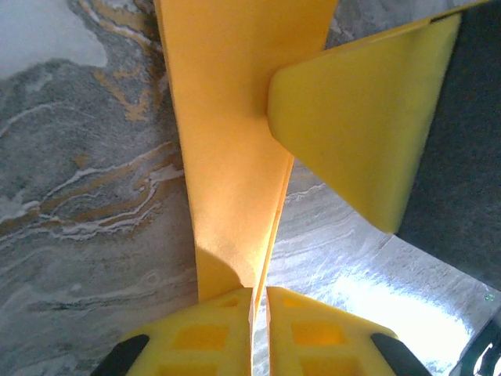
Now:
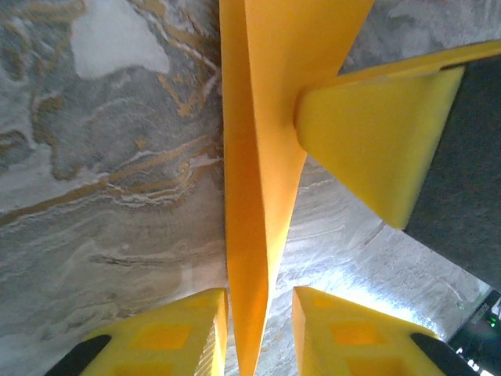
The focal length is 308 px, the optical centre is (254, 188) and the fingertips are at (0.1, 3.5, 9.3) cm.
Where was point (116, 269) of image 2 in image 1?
[66, 315]
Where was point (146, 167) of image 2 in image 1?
[91, 188]
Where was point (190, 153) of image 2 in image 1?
[149, 165]
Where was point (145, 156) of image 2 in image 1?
[87, 175]
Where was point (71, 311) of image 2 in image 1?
[12, 372]
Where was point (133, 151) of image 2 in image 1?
[70, 171]
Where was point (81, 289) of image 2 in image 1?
[21, 345]
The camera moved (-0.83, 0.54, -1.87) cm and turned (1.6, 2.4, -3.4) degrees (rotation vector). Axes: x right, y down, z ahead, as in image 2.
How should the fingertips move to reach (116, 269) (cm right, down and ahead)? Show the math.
Same point in image 1: (66, 315)
Lens distortion: small
Without the rotation = (66, 315) rotated by (-1.6, -2.4, 3.4) degrees = (38, 317)
Disparity in x = 38 - 116 = -78 px
Pixels from centre = 38 - 254 = -216 px
Depth = (focal length * move right - pixels from centre * move ahead) / disparity = (308 * (-0.83) - (-216) * (-1.87)) / (-78) = (-255.64 - 403.92) / (-78) = -659.56 / (-78) = 8.5 cm
Right of the camera = (x - centre x) * depth / focal length = (116 - 254) * 8.5 / 308 = -3.8 cm
Down from the camera = (y - centre y) * depth / focal length = (269 - 188) * 8.5 / 308 = 2.2 cm
Offset = (right, down, depth) - fingertips = (-3.8, 2.2, 8.5) - (0.1, 3.5, 9.3) = (-3.9, -1.3, -0.8) cm
Would closing now pinch that exact spot? maybe
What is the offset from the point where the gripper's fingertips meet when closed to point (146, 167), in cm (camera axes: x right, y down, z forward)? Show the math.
Same point in image 1: (91, 188)
Lens distortion: small
Without the rotation = (91, 188) rotated by (-1.6, -2.4, 3.4) degrees = (74, 186)
Disparity in x = 74 - 146 = -72 px
Pixels from centre = 74 - 254 = -180 px
Depth = (focal length * move right - pixels from centre * move ahead) / disparity = (308 * (-0.83) - (-180) * (-1.87)) / (-72) = (-255.64 - 336.6) / (-72) = -592.24 / (-72) = 8.2 cm
Right of the camera = (x - centre x) * depth / focal length = (146 - 254) * 8.2 / 308 = -2.9 cm
Down from the camera = (y - centre y) * depth / focal length = (167 - 188) * 8.2 / 308 = -0.6 cm
Offset = (right, down, depth) - fingertips = (-2.9, -0.6, 8.2) - (0.1, 3.5, 9.3) = (-3.0, -4.1, -1.1) cm
Would closing now pinch that exact spot? no
